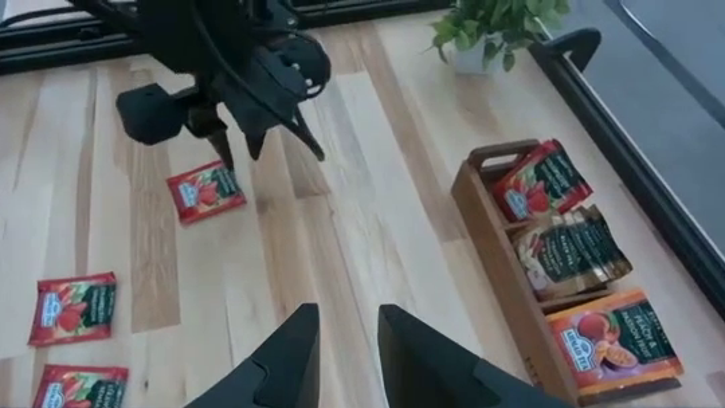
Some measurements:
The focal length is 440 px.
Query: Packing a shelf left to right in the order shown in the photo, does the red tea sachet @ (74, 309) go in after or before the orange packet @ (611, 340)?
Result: Before.
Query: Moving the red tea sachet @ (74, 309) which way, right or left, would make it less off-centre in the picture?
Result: Right.
